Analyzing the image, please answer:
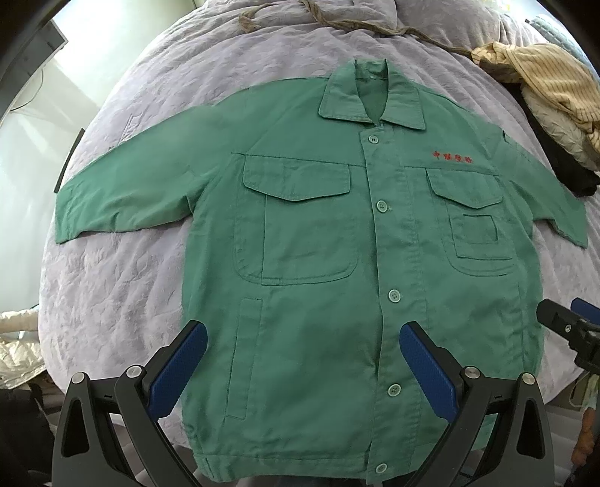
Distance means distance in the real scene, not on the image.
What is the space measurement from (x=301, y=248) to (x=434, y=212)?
16.8 cm

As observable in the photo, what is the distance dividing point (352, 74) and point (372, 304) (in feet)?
1.22

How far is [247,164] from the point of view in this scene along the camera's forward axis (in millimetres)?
263

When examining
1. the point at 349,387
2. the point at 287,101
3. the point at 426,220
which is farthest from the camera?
the point at 287,101

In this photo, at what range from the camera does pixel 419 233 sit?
0.23m

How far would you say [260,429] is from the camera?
6.99 inches

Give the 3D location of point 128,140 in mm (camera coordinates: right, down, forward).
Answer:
(-343, -227, 322)

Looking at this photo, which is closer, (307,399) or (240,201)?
(307,399)

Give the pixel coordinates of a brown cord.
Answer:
[354,25]

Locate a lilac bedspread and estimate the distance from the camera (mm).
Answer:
[112, 292], 262 mm

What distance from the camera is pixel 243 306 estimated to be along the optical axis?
0.21 m

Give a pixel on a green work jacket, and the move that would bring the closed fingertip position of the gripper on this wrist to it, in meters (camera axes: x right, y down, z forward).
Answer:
(319, 262), offset (0.018, -0.027, 0.092)

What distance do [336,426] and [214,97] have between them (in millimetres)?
517

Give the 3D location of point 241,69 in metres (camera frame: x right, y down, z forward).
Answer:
(-0.120, -0.377, 0.347)

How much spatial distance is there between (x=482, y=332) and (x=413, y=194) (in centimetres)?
18.5

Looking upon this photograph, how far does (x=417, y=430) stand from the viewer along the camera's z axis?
6.35 inches

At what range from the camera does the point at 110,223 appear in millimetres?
280

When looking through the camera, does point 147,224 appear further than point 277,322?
Yes

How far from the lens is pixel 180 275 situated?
0.26 meters

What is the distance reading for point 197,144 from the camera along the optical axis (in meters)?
0.29
